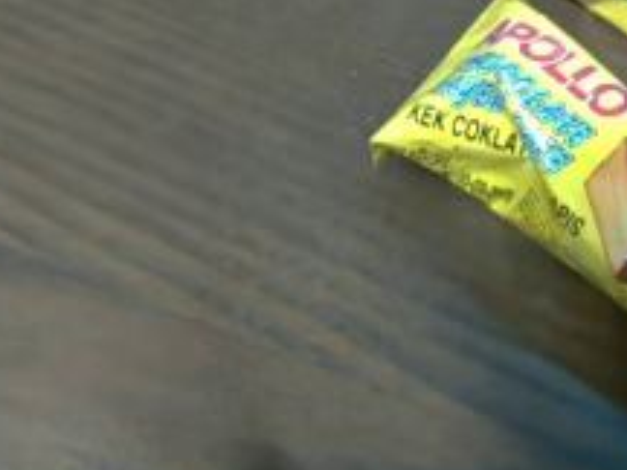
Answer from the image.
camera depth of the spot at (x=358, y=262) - 21 cm
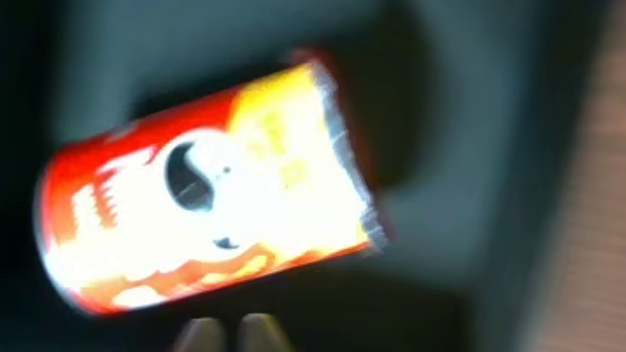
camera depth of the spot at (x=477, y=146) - 22 cm
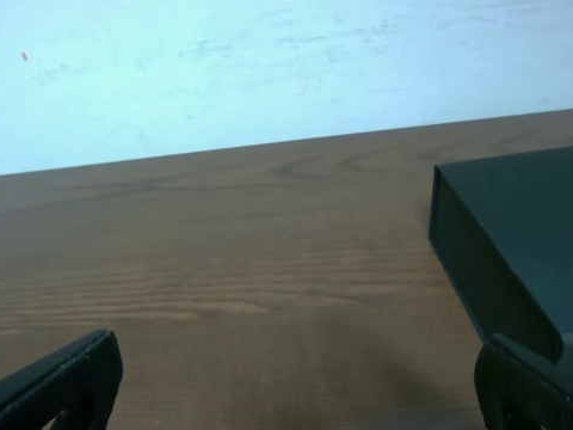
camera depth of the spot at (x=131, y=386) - 28 cm
